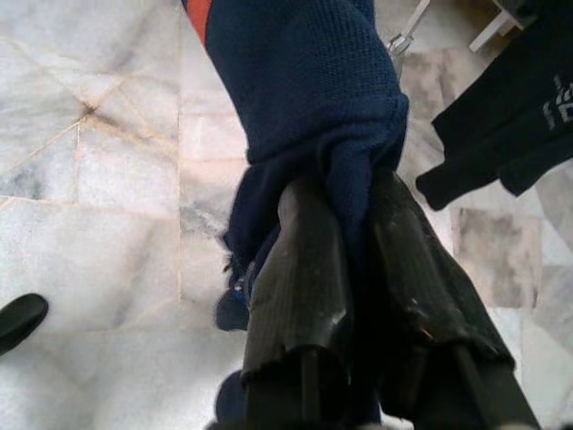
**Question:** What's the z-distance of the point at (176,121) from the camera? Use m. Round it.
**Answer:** about 0.94 metres

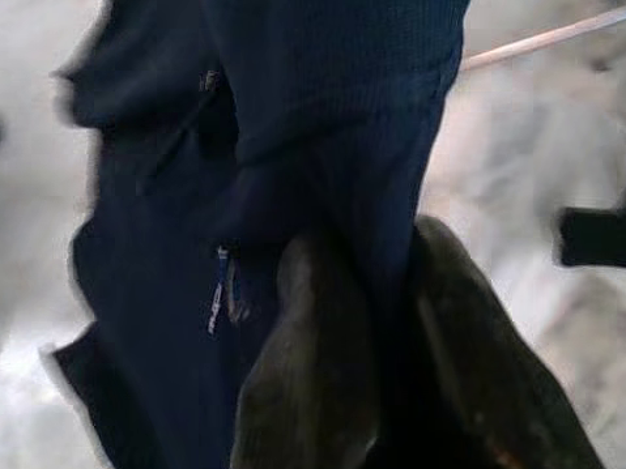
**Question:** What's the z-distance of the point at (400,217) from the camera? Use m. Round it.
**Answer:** about 0.07 metres

